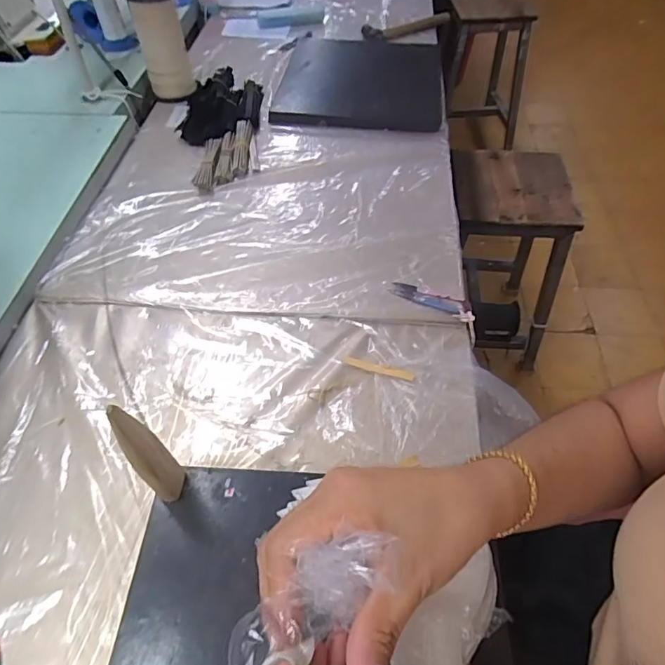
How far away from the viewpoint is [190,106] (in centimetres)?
79.6

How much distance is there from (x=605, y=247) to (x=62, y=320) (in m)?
1.699

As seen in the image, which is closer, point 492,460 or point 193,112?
point 492,460

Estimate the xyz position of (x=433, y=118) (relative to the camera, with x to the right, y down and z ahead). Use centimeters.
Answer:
(17.7, -37.3, 82.7)

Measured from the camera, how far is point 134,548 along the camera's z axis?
1.415 ft

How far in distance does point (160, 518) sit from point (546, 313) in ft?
3.467

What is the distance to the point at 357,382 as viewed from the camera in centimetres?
53.1

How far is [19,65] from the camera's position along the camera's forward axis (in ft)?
2.981

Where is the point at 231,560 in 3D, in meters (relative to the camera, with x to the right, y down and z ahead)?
(-0.083, 0.188, 0.404)

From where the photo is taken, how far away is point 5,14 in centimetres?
89.7

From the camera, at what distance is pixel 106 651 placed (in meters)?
0.391

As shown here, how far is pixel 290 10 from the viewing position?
1.106 m

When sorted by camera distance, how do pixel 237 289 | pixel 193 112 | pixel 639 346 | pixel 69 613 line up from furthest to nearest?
1. pixel 639 346
2. pixel 193 112
3. pixel 237 289
4. pixel 69 613

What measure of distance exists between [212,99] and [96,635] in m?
0.735

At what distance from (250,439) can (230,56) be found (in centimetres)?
82.6

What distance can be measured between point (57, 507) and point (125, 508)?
0.200 ft

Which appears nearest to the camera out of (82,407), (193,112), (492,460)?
(492,460)

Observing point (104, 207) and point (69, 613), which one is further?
point (104, 207)

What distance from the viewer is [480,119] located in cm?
193.9

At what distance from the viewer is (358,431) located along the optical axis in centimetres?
48.9

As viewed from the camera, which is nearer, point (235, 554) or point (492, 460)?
point (492, 460)

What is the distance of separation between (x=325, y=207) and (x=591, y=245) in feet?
4.377

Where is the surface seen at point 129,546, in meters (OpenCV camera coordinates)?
(-0.178, 0.188, 0.433)
